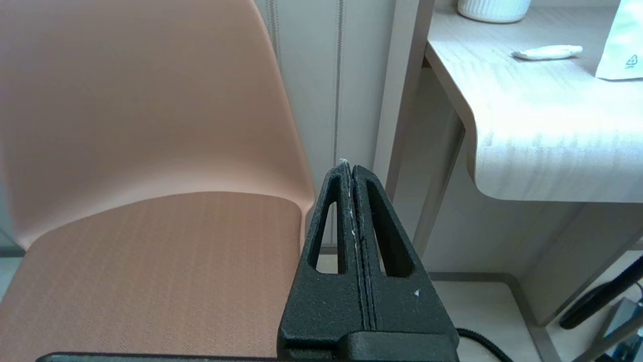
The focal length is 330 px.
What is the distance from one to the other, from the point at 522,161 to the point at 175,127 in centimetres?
48.8

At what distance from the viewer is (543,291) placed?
89.5 centimetres

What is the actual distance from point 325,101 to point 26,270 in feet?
1.817

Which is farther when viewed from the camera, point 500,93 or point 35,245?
point 35,245

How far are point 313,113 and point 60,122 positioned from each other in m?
0.403

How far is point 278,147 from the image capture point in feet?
1.885

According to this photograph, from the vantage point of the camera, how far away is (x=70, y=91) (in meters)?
0.453

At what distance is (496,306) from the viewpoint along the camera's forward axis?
3.102 feet

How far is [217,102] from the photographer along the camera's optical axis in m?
0.513

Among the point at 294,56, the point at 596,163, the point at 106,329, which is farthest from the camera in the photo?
the point at 294,56

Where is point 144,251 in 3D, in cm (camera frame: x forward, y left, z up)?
(52.1, 28.5, -10.5)

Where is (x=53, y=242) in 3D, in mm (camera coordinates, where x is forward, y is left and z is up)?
(532, 442, -92)

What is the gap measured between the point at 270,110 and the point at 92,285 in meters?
0.375

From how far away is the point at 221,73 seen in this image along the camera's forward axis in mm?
486

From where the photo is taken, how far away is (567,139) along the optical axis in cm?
28.5

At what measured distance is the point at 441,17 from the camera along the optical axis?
1.557 ft

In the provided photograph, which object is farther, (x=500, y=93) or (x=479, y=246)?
(x=479, y=246)

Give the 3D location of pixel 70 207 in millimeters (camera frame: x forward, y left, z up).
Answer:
(565, 440, -37)

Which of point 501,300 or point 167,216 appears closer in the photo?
point 167,216

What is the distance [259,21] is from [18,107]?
0.361m

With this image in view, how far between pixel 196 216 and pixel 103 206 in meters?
0.172

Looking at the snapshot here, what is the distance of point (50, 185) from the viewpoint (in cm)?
54.1

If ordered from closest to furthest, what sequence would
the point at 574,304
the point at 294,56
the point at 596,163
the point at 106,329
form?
the point at 596,163
the point at 106,329
the point at 294,56
the point at 574,304
